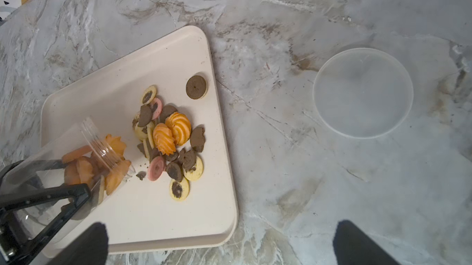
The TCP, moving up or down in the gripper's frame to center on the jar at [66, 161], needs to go 7.7 cm down.
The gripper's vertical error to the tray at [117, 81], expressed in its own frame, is 6.1 cm down.
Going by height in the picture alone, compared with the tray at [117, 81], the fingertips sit lower.
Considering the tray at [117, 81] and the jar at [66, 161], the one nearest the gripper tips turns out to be the jar.
